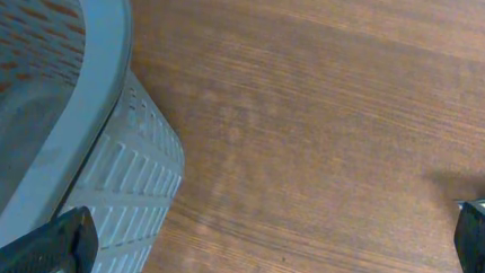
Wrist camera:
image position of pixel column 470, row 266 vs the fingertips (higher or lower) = lower
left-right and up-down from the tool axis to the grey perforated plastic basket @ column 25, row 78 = left 11.3 inches and down 3.6 inches
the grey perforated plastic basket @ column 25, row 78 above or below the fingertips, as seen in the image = above
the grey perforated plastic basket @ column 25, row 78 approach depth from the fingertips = 12.0 inches
